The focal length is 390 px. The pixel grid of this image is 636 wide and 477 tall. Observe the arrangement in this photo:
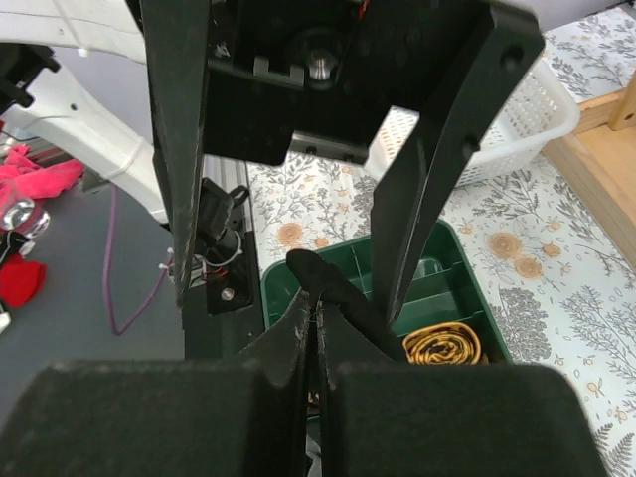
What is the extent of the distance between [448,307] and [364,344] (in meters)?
0.425

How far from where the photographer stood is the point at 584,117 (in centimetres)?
53.4

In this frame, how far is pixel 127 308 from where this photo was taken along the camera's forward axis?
0.612 m

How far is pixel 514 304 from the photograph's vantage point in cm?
47.0

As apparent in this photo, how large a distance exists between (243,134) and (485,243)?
441 mm

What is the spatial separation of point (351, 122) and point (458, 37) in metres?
0.056

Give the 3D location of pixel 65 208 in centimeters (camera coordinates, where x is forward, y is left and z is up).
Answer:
(77.2, 50.6, 6.9)

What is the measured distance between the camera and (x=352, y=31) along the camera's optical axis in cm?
14.2

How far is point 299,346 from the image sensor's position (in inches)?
3.46

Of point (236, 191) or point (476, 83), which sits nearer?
point (476, 83)

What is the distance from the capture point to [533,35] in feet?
0.420

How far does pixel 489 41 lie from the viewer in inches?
5.02

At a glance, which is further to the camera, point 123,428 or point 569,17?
point 569,17

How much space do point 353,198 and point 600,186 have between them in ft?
1.050

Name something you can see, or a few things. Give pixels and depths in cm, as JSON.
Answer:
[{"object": "black sock", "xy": [343, 290], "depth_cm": 13.5}]

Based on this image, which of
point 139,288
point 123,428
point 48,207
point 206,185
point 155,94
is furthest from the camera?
point 48,207

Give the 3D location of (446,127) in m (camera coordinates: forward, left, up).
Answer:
(0.143, -0.047, 0.042)

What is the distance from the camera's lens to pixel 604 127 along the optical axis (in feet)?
1.814
